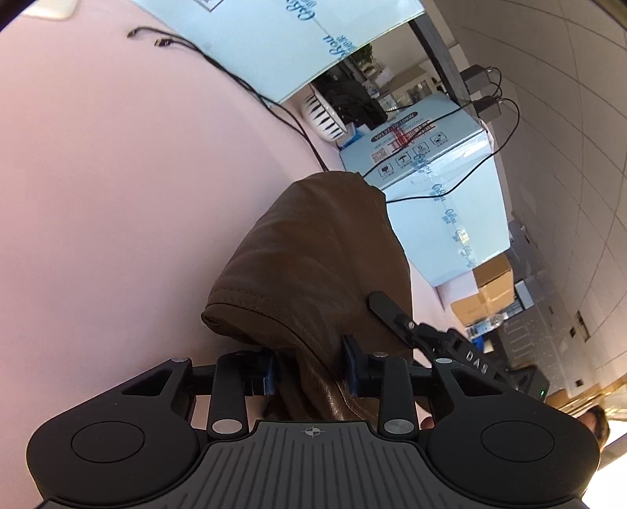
Euclidean the wide pale pink table located at (118, 196)–the spot at (459, 196): 57.8cm
